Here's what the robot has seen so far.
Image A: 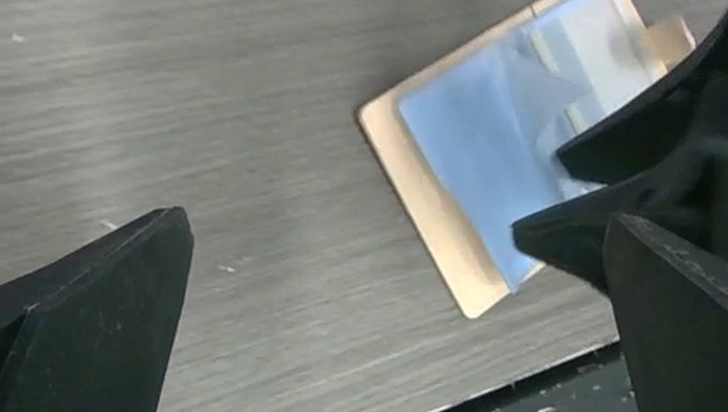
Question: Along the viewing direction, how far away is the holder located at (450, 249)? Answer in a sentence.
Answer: I'd say 0.322 m.

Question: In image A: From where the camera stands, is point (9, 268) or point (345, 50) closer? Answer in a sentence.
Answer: Point (9, 268) is in front.

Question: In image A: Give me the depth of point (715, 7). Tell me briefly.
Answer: About 0.378 m from the camera.

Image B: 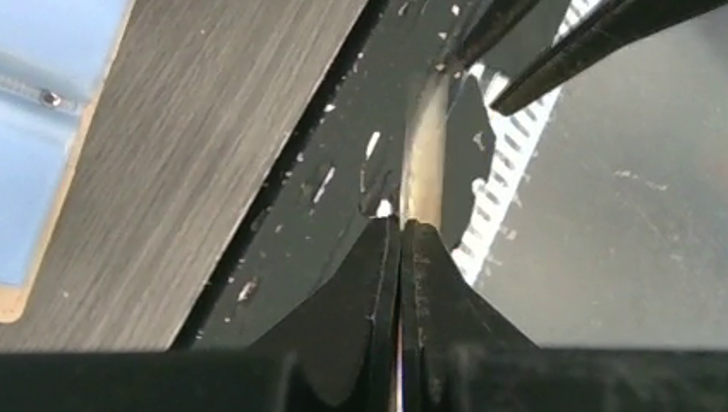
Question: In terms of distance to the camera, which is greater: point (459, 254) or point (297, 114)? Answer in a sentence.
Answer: Point (459, 254) is deeper.

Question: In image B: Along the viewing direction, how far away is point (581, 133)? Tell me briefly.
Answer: Roughly 0.447 m.

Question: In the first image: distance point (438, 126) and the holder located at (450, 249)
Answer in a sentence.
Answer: I get 0.053 m.

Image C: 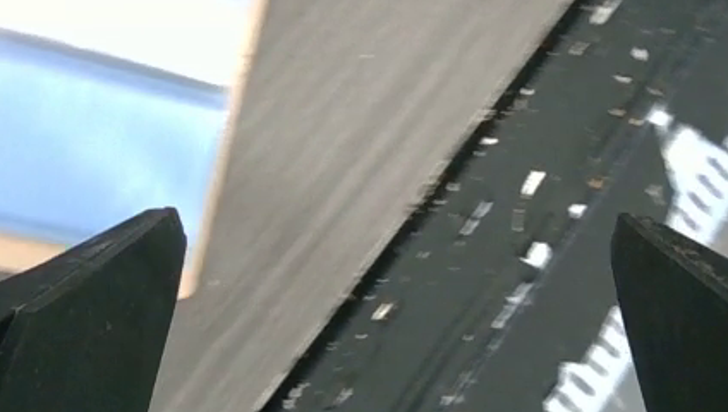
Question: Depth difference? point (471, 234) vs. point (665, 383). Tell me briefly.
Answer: 0.218 m.

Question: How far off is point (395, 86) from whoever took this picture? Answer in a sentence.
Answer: Its depth is about 0.327 m.

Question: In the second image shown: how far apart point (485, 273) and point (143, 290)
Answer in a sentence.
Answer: It's about 0.186 m.

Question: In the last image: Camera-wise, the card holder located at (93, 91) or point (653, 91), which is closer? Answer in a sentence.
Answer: The closer one is the card holder located at (93, 91).

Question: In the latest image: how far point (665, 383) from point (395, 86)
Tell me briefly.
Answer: Roughly 0.225 m in a straight line.

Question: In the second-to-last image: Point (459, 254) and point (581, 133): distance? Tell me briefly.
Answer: Roughly 0.120 m in a straight line.

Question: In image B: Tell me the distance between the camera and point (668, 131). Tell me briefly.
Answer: About 0.502 m.

